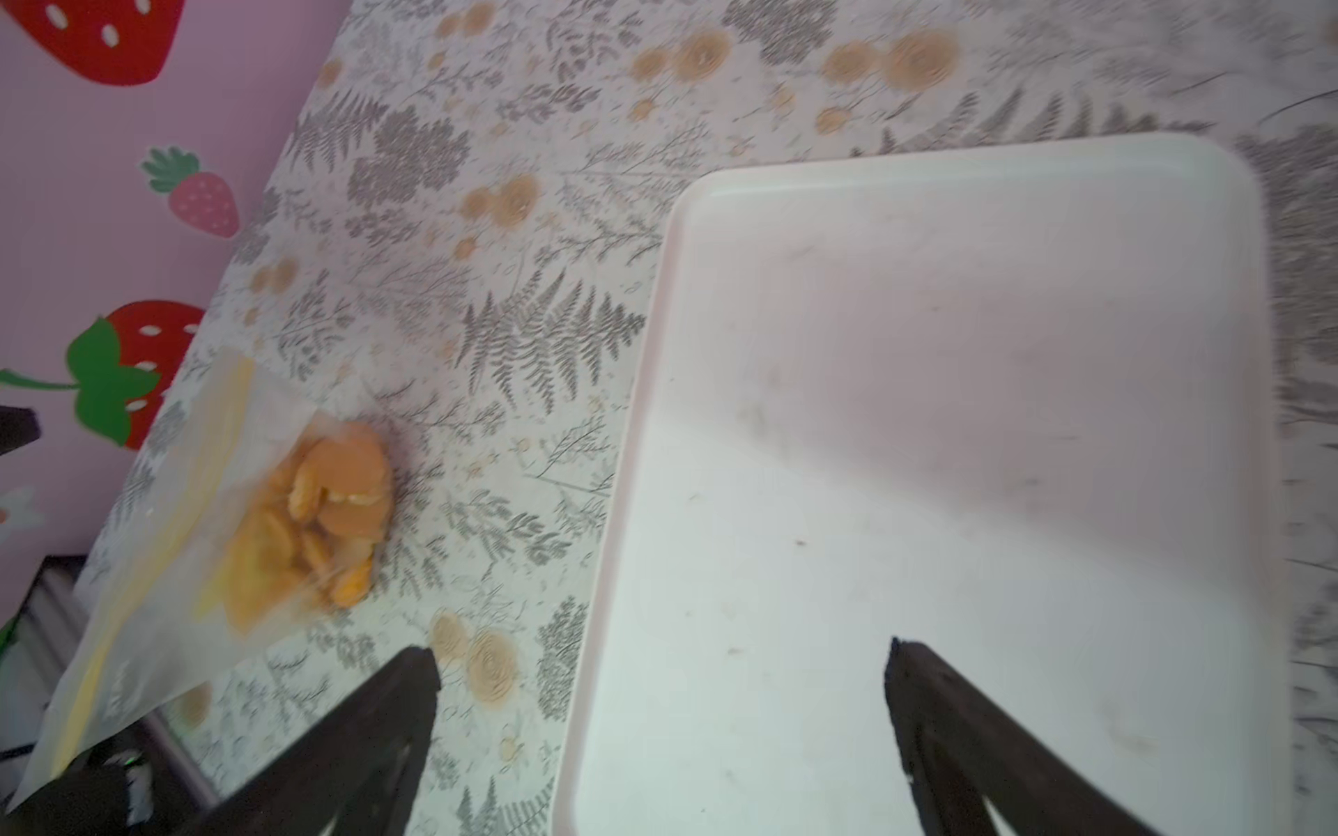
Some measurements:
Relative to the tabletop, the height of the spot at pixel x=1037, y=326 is 0.0 centimeters.
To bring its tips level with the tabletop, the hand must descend 16.1 centimeters.
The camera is 26.0 centimeters above the tabletop.
